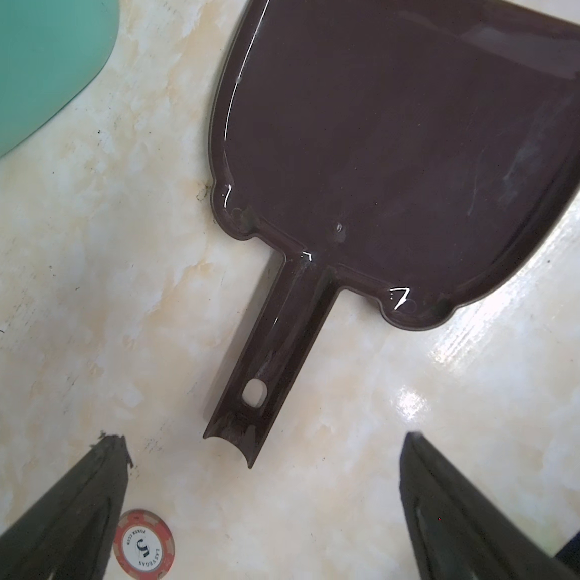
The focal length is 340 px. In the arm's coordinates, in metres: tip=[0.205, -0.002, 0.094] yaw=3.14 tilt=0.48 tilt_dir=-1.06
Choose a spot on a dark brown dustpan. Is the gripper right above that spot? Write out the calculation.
Dark brown dustpan: pixel (415, 110)
Where the gripper would land: (294, 363)
Gap right in the image ~ 0.057 m
Gap up in the image ~ 0.116 m
Image right, in the arm's axes = (cos(yaw), sin(yaw)) = (cos(3.14), sin(3.14)) = (-1.000, 0.002)
Image up, in the arm's axes = (-sin(yaw), cos(yaw)) = (-0.002, -1.000)
Move = gap right * image right + gap up * image up = 0.057 * (-1.000, 0.002) + 0.116 * (-0.002, -1.000) = (-0.057, -0.116) m
New position = tip + move = (0.205, -0.002) + (-0.057, -0.116) = (0.148, -0.118) m
Length of the move = sqrt((-0.057)**2 + (-0.116)**2) = 0.129 m
Lined up (within 0.02 m)? 0.129 >= 0.02, so no
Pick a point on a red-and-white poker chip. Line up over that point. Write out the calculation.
Red-and-white poker chip: pixel (144, 549)
Where the gripper would land: (294, 363)
Gap right in the image ~ -0.092 m
Gap up in the image ~ -0.117 m
Image right, in the arm's axes = (cos(yaw), sin(yaw)) = (cos(3.14), sin(3.14)) = (-1.000, 0.002)
Image up, in the arm's axes = (-sin(yaw), cos(yaw)) = (-0.002, -1.000)
Move = gap right * image right + gap up * image up = -0.092 * (-1.000, 0.002) + (-0.117) * (-0.002, -1.000) = (0.092, 0.117) m
New position = tip + move = (0.205, -0.002) + (0.092, 0.117) = (0.297, 0.115) m
Length of the move = sqrt(0.092**2 + 0.117**2) = 0.149 m
Lined up to begin with (within 0.02 m)? 0.149 >= 0.02, so no
